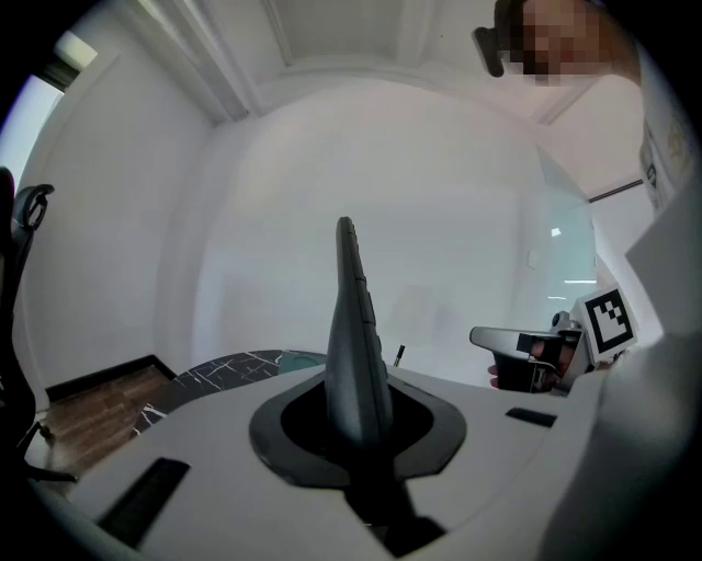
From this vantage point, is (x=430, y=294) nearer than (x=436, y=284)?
Yes

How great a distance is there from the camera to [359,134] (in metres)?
0.719

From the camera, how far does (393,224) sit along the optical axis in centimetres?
70.4

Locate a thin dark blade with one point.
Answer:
(354, 319)

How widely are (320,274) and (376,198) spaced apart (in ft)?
1.412

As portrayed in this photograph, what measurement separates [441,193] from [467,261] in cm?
35.2

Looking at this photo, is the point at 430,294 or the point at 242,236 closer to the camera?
the point at 430,294

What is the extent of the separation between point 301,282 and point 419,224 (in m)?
0.596

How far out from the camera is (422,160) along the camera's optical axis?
697 millimetres

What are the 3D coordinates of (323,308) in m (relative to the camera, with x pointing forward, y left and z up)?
(0.714, 0.123, -0.119)

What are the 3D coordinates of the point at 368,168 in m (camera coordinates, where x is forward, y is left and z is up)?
(0.713, -0.082, 0.554)

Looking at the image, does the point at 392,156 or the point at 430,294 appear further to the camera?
the point at 392,156

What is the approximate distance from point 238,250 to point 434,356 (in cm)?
108.7

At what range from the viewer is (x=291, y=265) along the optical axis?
0.724m

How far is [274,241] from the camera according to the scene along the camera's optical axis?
0.730 m

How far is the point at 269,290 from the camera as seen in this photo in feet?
2.386

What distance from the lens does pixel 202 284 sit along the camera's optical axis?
750 millimetres

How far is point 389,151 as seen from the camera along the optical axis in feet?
2.323
